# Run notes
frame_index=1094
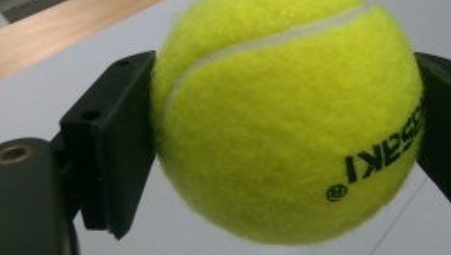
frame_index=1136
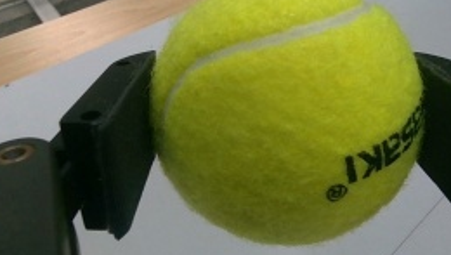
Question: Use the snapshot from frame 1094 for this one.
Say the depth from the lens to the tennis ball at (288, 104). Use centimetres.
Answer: 7.7 cm

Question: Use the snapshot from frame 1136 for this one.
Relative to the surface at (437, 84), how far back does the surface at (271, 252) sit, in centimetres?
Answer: 14.2 cm

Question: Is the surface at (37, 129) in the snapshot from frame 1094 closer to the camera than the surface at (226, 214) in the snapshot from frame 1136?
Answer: no

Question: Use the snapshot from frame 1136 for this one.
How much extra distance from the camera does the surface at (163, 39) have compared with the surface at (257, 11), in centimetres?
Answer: 29.0 cm

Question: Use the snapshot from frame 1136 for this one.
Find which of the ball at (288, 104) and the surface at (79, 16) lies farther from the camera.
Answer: the surface at (79, 16)

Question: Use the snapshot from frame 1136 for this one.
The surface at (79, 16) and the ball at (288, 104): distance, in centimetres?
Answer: 41.9 cm

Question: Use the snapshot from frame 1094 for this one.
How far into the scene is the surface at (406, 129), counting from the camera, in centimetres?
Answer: 8.4 cm

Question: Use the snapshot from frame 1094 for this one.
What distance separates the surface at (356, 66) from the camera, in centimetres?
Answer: 7.7 cm

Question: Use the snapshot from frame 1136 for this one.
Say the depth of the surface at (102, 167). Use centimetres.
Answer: 8.0 cm

